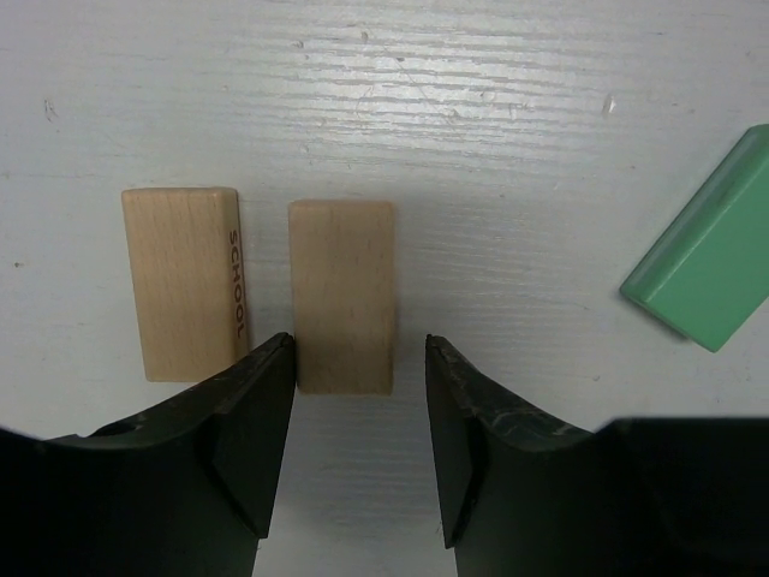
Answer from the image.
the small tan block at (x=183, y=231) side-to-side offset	5 centimeters left.
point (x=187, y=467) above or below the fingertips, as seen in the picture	Below.
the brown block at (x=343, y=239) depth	13 centimeters.
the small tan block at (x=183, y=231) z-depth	13 centimeters.
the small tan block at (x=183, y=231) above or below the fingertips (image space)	Above.
